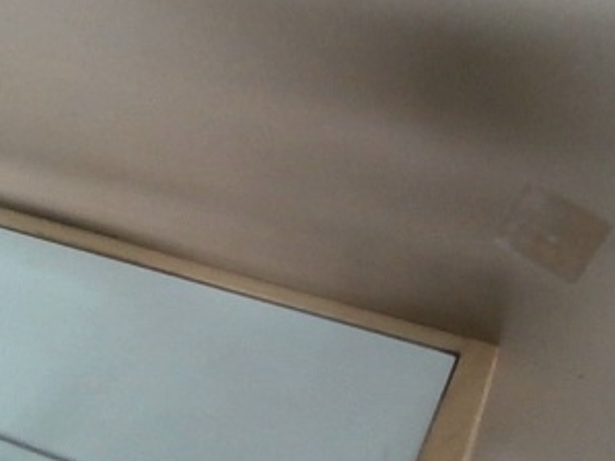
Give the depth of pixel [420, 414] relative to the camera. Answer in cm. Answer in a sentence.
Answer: Pixel [420, 414] lies at roughly 22.4 cm from the camera.
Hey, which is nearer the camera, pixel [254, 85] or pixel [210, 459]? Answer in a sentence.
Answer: Looking at pixel [254, 85] and pixel [210, 459], the camera sits closer to pixel [210, 459].
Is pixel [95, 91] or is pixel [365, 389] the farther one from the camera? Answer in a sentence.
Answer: Comparing pixel [95, 91] with pixel [365, 389], the object at greater depth is pixel [95, 91].
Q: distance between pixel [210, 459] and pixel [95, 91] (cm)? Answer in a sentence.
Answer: A straight line from pixel [210, 459] to pixel [95, 91] would be 14.3 cm long.
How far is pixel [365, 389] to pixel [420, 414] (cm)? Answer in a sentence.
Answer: In the real scene, pixel [365, 389] and pixel [420, 414] are separated by 1.8 cm, point to point.
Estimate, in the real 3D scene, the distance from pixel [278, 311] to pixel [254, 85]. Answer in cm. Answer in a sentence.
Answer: Pixel [254, 85] lies at a distance from pixel [278, 311] of about 7.5 cm.
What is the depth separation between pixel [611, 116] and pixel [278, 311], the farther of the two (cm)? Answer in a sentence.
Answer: How much farther pixel [278, 311] is than pixel [611, 116] from the camera: 3.8 cm.
